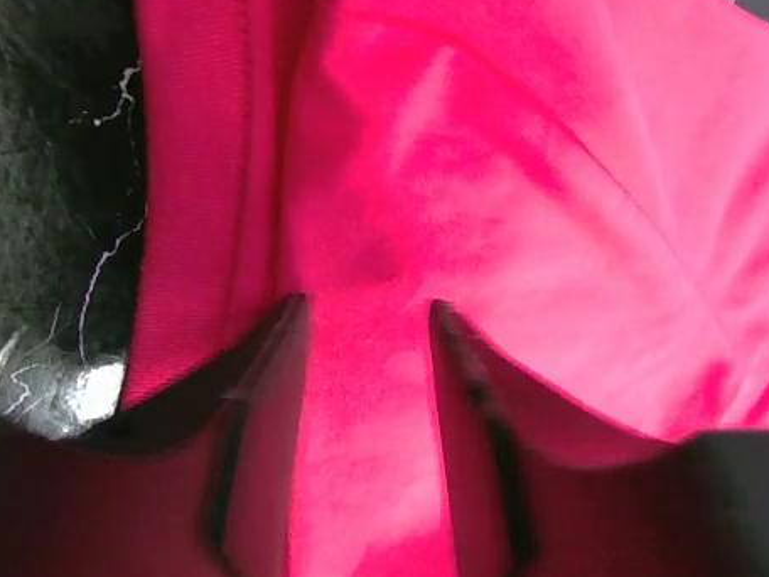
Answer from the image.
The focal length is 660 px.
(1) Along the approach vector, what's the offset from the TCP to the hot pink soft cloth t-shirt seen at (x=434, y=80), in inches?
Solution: approx. 1.1 in
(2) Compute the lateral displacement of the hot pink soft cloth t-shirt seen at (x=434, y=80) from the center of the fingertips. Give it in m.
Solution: right by 0.014 m
